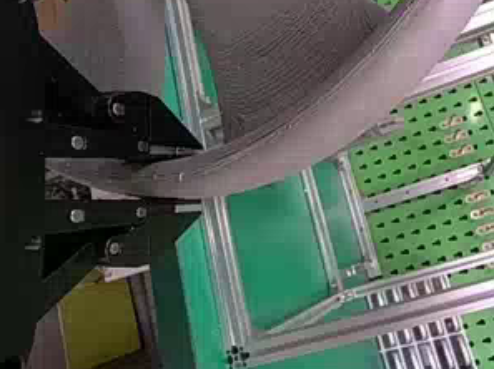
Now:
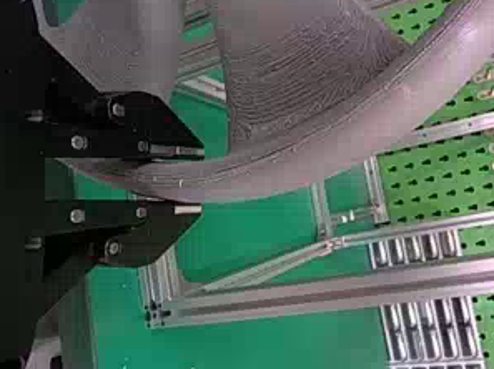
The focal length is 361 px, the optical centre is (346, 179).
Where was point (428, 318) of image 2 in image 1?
[431, 365]
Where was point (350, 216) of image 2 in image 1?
[352, 271]
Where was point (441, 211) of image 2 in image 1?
[430, 261]
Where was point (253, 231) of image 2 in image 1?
[286, 286]
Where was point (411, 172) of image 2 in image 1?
[398, 226]
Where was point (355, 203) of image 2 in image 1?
[353, 259]
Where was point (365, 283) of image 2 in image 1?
[419, 306]
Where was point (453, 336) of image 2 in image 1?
out of view
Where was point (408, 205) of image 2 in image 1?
[398, 257]
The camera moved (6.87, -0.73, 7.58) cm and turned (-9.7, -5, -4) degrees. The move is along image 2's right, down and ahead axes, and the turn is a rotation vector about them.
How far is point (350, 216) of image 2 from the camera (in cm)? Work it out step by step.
Match in image 1: (352, 271)
Lens distortion: small
With the camera's turn undone = (352, 271) rotated by (9.7, 5, 4) degrees = (379, 210)
Disparity in x = 379 - 350 = 29 px
Pixels from centre = 379 - 346 = 33 px
Depth = (focal length * move right - pixels from centre * move ahead) / disparity = (361 * 6.87 - 33 * 7.58) / 29 = (2480.07 - 250.14) / 29 = 2229.93 / 29 = 76.9 cm
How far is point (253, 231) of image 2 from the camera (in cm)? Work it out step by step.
Match in image 1: (286, 286)
Lens distortion: small
With the camera's turn undone = (286, 286) rotated by (9.7, 5, 4) degrees = (315, 218)
Disparity in x = 315 - 253 = 62 px
Pixels from centre = 315 - 346 = -31 px
Depth = (focal length * move right - pixels from centre * move ahead) / disparity = (361 * 6.87 - (-31) * 7.58) / 62 = (2480.07 - (-234.98)) / 62 = 2715.05 / 62 = 43.8 cm
